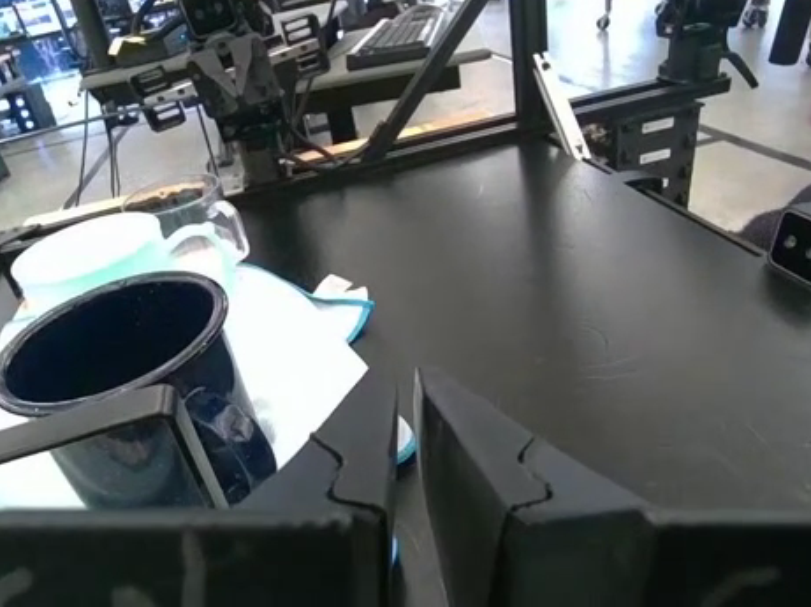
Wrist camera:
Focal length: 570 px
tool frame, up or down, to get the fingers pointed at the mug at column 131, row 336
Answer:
Shift down.
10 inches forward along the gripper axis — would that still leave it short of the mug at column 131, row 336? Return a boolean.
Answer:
false
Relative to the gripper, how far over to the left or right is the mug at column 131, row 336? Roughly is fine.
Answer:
That's 12 centimetres left.
